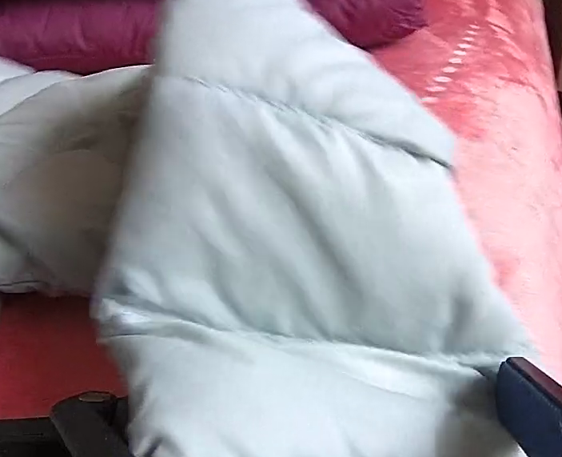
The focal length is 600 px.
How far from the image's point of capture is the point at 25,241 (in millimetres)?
187

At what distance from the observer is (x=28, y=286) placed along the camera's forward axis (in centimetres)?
19.4

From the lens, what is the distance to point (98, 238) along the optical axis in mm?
186

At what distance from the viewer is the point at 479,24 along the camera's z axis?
42.4cm

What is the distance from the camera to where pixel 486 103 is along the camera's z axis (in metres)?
0.318

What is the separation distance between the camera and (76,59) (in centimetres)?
35.2
